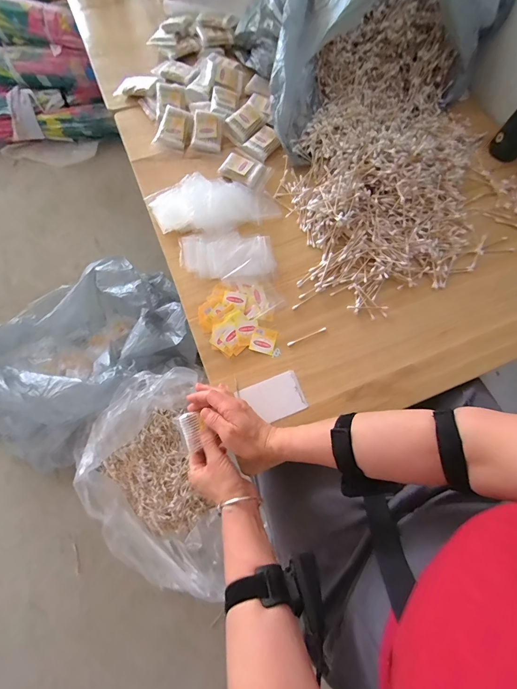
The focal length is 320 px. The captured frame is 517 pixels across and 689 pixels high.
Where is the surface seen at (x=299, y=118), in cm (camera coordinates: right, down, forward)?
(7.5, -41.0, 57.0)

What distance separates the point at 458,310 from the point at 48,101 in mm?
1427

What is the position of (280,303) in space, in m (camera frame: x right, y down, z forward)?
(0.037, -0.068, 0.522)

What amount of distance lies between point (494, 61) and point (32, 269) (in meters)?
1.25

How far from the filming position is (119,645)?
81.9 centimetres

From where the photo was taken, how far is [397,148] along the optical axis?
51.6 cm

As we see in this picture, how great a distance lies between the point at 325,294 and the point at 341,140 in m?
0.27

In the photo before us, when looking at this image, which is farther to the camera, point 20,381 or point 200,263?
point 20,381

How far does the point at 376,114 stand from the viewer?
576 mm

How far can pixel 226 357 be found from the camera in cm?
50.0

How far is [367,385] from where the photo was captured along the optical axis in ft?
1.61

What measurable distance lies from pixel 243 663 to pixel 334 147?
681 mm

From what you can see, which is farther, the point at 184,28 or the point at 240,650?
the point at 184,28

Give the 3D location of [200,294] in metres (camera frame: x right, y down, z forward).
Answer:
(-0.095, -0.083, 0.530)

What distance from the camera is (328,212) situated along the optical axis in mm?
531

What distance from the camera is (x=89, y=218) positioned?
1.15m

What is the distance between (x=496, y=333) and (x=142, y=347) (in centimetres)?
74.8

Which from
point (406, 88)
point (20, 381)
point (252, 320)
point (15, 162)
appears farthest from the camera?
point (15, 162)

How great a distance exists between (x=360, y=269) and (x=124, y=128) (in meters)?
0.53

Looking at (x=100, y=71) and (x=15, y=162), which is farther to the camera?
(x=15, y=162)

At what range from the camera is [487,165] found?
54.5 centimetres

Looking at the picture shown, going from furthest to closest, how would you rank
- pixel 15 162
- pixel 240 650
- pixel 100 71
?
pixel 15 162
pixel 100 71
pixel 240 650

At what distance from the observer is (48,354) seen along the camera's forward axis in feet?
3.13
